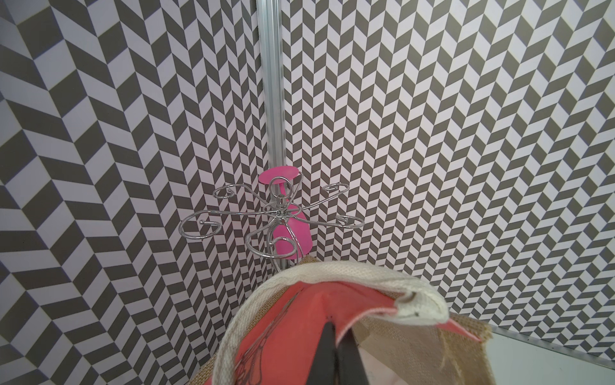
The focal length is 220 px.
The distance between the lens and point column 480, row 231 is 45.5 centimetres.
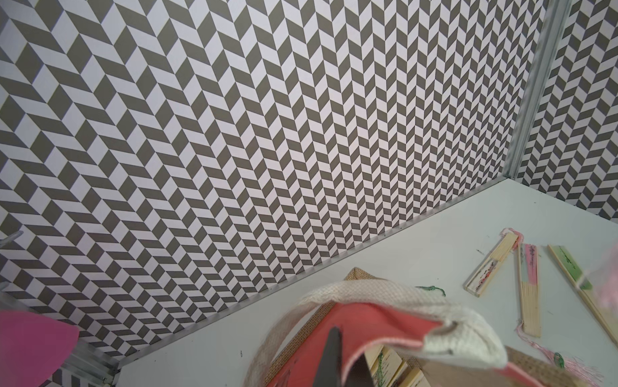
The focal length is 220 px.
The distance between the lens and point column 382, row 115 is 46.4 centimetres.
